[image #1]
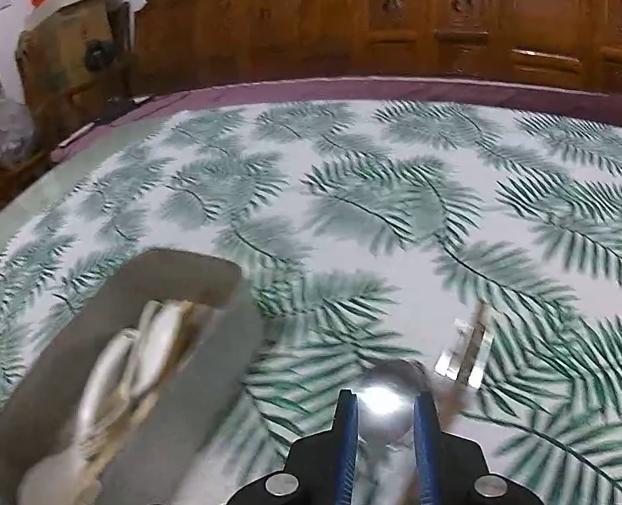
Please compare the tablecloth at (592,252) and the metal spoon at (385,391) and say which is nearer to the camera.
The metal spoon
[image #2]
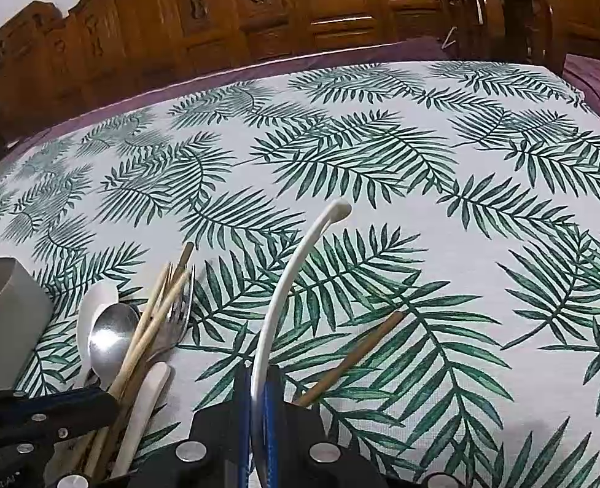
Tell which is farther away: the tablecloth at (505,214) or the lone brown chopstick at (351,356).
The tablecloth
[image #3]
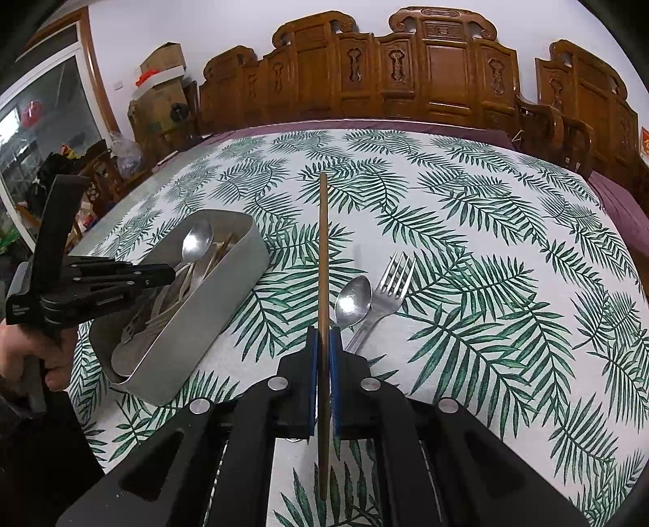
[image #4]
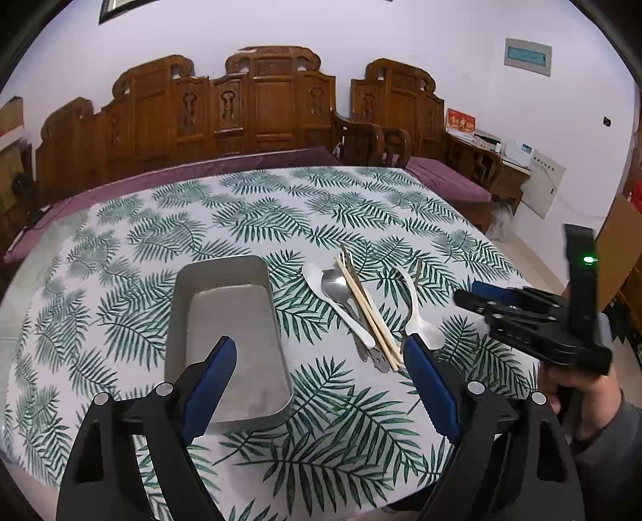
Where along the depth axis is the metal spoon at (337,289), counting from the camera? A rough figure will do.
Roughly 0.34m
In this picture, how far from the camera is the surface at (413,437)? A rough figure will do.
Roughly 0.21m
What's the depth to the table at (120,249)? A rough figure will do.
Roughly 0.39m
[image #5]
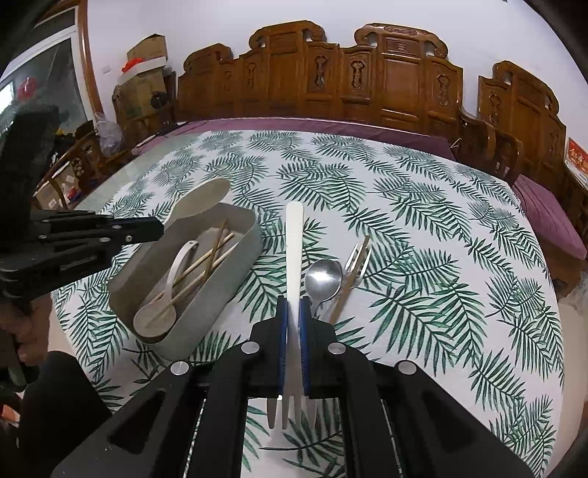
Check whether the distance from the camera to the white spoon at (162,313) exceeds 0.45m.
No
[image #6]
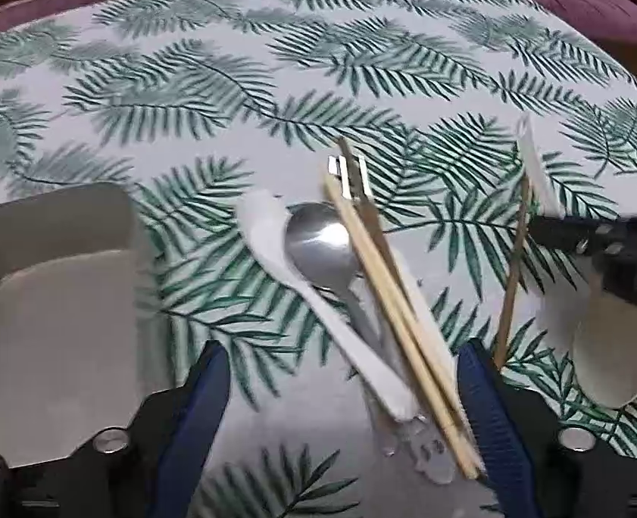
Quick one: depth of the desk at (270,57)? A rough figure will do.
Roughly 0.41m
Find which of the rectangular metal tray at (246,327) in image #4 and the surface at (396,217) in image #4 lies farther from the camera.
The surface at (396,217) in image #4
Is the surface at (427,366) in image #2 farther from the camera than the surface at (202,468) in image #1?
No
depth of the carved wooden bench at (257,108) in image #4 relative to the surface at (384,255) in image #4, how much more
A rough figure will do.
Roughly 0.65m
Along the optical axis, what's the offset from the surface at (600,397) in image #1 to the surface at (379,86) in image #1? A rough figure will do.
Roughly 0.94m
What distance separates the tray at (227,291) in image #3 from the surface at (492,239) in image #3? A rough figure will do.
Roughly 0.28m
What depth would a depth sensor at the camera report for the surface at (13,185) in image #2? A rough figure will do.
Roughly 0.58m
